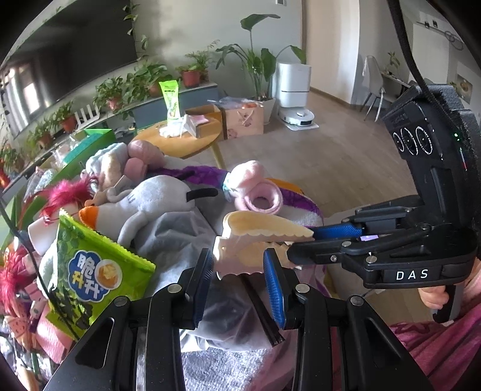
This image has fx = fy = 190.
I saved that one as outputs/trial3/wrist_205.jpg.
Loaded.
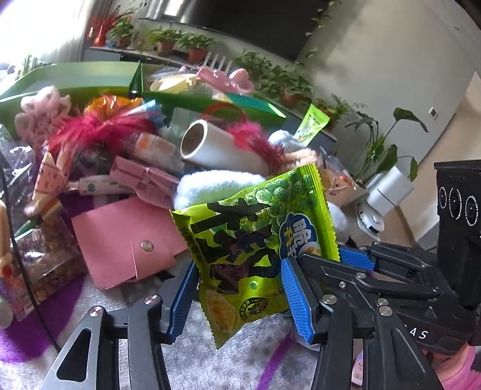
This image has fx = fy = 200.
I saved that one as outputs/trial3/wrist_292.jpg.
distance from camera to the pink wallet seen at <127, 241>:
13 centimetres.
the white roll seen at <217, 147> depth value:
18 centimetres.
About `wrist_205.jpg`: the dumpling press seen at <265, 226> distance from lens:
14 centimetres.
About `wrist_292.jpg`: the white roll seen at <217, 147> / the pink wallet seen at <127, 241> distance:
11 centimetres.
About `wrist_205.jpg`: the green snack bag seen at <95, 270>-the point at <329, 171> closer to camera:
The green snack bag seen at <95, 270>.
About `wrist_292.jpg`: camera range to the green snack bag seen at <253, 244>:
12 centimetres.
